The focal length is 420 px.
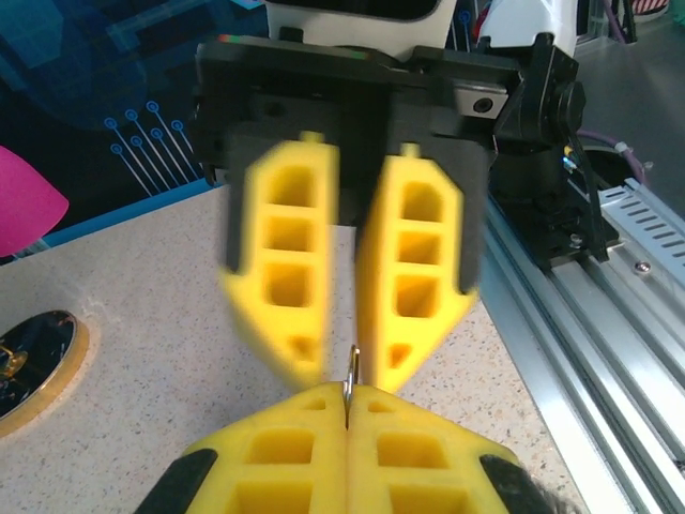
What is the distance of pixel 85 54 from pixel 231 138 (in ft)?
2.08

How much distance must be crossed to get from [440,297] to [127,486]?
34.8 cm

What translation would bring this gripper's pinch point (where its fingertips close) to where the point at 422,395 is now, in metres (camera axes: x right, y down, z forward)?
(0.058, 0.069, 0.214)

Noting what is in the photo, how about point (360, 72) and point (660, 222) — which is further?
point (660, 222)

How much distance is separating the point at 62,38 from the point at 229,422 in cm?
56.4

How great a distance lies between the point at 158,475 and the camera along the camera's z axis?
0.33 meters

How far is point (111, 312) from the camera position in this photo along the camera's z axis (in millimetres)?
506

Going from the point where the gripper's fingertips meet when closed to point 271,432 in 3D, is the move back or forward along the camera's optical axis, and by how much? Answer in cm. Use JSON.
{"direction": "back", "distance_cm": 2.1}

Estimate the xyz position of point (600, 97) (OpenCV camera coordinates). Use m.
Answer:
(0.316, -0.194, 0.504)

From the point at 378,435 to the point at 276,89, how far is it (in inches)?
3.54

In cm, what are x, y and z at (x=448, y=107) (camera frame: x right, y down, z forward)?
(2.8, -3.9, 11.0)

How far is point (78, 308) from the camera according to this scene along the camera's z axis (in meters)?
0.53

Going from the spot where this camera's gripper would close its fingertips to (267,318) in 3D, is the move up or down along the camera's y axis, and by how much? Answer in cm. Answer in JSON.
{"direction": "up", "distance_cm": 2.0}

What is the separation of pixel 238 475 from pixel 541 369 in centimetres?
29.0

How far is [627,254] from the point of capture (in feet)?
1.10

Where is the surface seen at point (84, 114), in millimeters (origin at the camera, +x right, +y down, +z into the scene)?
(-394, -217, 628)

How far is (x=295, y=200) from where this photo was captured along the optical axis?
0.358ft

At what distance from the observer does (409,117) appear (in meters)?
0.11

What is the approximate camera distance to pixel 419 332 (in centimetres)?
9.8

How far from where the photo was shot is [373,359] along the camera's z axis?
0.10 m

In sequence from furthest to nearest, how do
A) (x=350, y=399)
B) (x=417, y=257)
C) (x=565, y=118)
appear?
1. (x=565, y=118)
2. (x=417, y=257)
3. (x=350, y=399)

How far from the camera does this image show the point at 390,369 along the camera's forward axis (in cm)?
9.6

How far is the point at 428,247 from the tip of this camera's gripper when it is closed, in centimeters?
4.3

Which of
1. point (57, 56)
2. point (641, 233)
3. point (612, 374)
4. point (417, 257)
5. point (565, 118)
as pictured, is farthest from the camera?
point (57, 56)

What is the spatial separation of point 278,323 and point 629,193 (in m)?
0.41

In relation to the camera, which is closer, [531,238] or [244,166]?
[244,166]

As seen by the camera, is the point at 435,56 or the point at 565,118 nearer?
the point at 435,56
